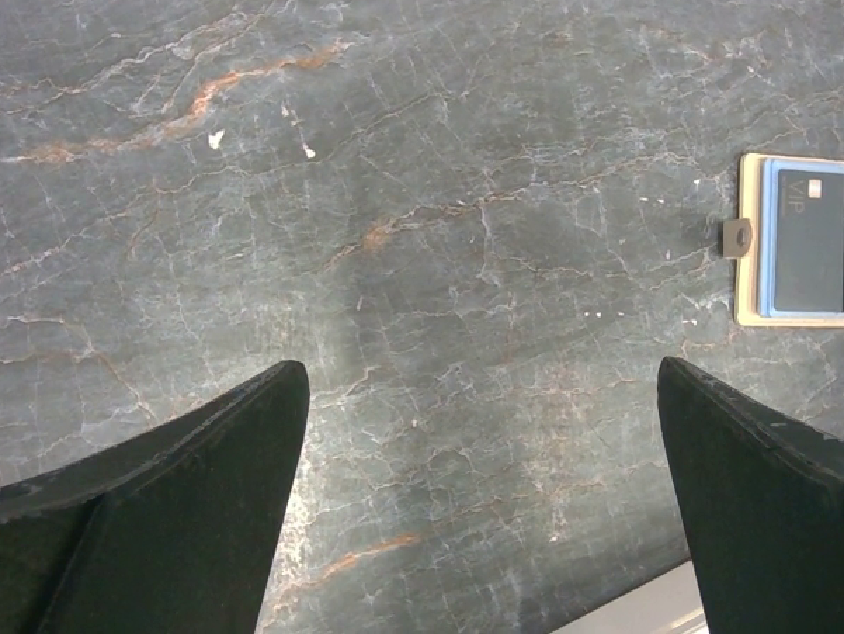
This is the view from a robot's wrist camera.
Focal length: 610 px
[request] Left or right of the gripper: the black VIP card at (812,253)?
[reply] Right, I think.
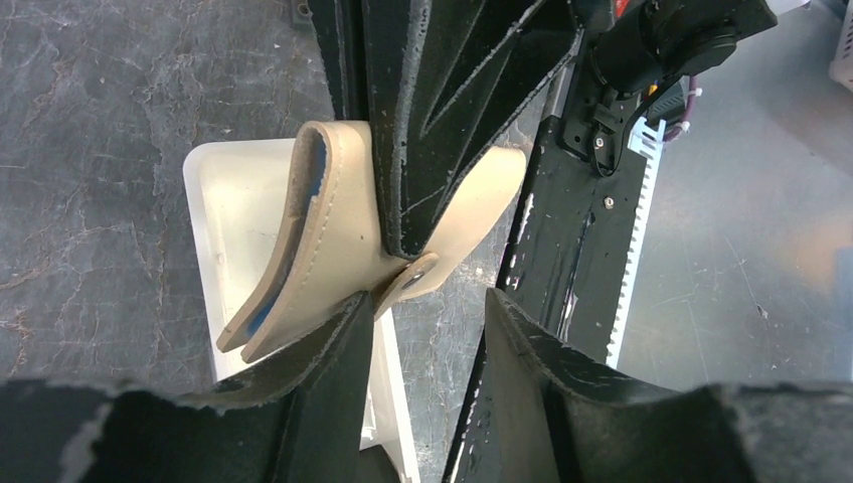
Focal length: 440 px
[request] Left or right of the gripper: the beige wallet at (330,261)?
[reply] Left, I think.
